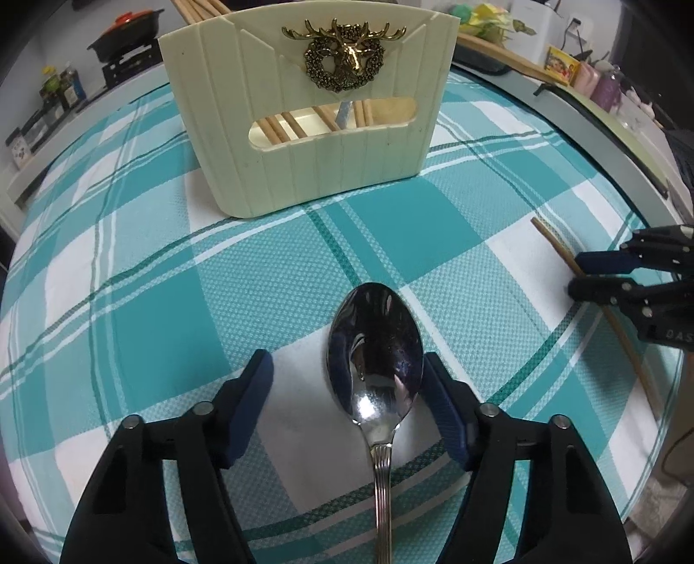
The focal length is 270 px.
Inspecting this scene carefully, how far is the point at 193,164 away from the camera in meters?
0.188

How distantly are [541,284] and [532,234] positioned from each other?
1.73 inches

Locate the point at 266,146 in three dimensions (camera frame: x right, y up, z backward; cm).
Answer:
(-4.0, 7.3, -12.1)

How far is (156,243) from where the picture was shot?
14.8 cm

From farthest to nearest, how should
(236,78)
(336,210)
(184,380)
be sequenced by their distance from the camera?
(336,210) → (184,380) → (236,78)

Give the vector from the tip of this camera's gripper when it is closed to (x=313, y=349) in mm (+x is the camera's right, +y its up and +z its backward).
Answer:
(-14, 6, 10)

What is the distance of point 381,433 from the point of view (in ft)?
0.303

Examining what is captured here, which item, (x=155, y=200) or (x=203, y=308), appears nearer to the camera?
(x=203, y=308)

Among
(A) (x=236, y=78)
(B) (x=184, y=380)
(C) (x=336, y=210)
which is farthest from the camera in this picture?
(C) (x=336, y=210)

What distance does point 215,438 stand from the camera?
0.211 feet

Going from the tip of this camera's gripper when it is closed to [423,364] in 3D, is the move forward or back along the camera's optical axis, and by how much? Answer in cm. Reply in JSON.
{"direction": "back", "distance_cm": 2.7}

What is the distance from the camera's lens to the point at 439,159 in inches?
7.63

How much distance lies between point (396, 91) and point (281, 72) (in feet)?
0.202

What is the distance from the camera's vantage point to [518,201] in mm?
176

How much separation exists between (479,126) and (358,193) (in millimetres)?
195

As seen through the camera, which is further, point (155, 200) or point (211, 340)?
point (155, 200)

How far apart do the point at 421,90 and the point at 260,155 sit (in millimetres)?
97

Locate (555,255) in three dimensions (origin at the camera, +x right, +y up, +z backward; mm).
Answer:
(157, 24, -153)

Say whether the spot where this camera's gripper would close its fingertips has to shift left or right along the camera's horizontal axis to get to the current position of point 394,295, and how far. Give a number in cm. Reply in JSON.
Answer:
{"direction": "right", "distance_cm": 2.1}

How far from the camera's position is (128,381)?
4.15 inches

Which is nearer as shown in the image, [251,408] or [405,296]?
[251,408]

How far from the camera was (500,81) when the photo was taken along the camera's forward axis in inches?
11.62

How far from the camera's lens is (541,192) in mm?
186

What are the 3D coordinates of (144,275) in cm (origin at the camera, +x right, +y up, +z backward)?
(-12.8, 0.8, -13.7)

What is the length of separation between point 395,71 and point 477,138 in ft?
0.552

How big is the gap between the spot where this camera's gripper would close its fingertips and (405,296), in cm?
4.4

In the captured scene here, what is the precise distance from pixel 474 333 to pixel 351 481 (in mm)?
93
